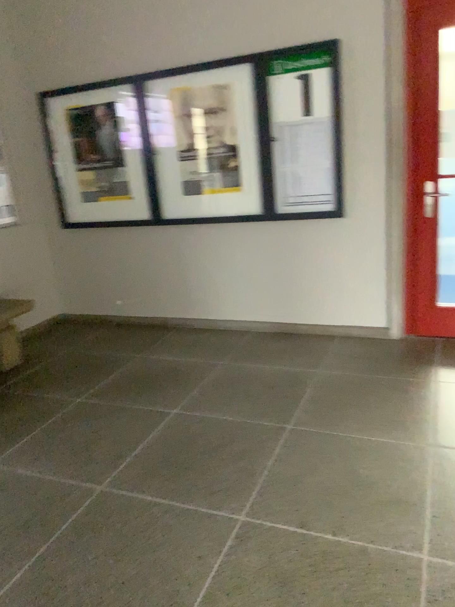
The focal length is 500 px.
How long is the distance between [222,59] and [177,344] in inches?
82.3

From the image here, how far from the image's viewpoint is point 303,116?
11.3ft

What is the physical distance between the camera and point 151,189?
13.2ft

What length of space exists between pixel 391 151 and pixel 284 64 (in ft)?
3.02

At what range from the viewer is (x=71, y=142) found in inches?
165

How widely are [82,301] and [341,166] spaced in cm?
258

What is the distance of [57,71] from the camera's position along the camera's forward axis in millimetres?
4031

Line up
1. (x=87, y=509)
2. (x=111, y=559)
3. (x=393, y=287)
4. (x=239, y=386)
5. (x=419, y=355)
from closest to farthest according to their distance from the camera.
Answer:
(x=111, y=559) < (x=87, y=509) < (x=239, y=386) < (x=419, y=355) < (x=393, y=287)

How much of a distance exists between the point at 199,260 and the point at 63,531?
2.44m

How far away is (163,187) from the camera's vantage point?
4.00m

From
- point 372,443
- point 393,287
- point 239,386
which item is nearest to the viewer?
point 372,443

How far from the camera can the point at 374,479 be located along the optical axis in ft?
6.98

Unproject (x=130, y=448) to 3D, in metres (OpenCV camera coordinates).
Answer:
(-0.48, 0.76, 2.53)

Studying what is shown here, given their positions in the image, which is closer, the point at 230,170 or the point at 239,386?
the point at 239,386

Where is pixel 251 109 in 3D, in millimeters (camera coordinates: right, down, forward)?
(174, -1318, 3539)

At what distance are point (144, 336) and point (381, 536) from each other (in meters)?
2.64

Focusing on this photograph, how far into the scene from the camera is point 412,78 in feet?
10.4

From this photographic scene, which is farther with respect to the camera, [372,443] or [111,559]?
[372,443]

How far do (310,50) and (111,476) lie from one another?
2.85 meters

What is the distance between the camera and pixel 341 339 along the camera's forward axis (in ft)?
12.1

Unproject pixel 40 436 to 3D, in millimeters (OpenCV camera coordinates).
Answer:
(-1005, 752, 2721)

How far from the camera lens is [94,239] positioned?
4.42m

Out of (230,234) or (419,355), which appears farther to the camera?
(230,234)
